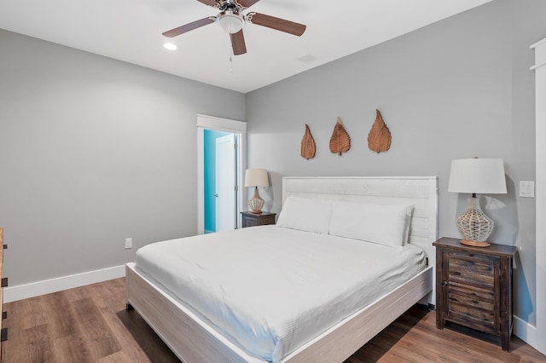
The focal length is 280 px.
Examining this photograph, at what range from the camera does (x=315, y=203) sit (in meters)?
3.31

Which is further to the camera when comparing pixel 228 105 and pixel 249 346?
pixel 228 105

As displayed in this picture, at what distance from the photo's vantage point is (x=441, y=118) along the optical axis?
2.66 m

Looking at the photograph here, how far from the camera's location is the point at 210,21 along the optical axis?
82.9 inches

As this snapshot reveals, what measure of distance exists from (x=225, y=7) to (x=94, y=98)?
7.28 feet

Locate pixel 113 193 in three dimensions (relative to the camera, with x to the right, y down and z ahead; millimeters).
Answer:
(-1969, 143, 3479)

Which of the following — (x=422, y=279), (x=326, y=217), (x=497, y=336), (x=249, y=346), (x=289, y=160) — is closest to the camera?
(x=249, y=346)

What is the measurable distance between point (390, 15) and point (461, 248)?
2.10 metres

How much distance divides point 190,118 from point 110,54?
124cm

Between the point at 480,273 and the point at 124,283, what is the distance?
359 centimetres

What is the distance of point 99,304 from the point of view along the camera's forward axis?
108 inches

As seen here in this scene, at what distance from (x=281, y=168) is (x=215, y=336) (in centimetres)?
306

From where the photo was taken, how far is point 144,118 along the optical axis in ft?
12.2

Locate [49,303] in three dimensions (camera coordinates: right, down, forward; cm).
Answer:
(-221, 121, 278)

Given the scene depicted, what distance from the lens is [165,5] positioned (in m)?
2.40

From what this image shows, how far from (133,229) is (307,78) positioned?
308 cm

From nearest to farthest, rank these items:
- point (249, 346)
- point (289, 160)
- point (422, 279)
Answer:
point (249, 346) < point (422, 279) < point (289, 160)

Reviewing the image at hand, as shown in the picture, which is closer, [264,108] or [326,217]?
[326,217]

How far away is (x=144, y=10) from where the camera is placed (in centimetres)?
246

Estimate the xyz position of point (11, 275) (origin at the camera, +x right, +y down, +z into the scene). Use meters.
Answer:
(-2.65, 0.95, 2.84)

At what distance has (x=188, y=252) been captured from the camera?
230cm

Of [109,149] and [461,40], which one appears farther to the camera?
[109,149]

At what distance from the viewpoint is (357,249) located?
2441 mm
